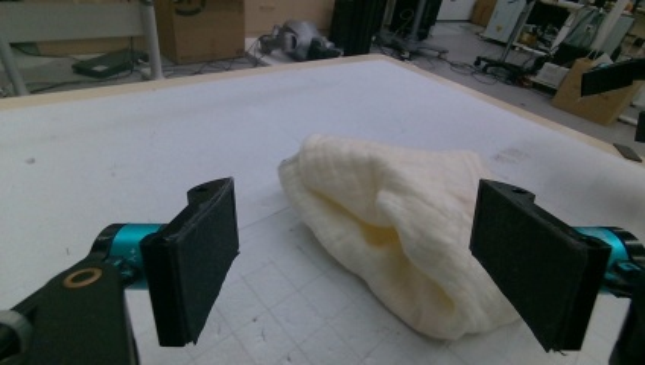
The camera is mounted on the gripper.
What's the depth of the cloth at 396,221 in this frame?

approx. 16.0 centimeters

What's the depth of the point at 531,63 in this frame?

approx. 328.8 centimeters

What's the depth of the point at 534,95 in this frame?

approx. 290.5 centimeters

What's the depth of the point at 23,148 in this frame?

approx. 24.2 centimeters

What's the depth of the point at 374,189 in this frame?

approx. 17.9 centimeters

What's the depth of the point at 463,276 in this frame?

approx. 15.3 centimeters

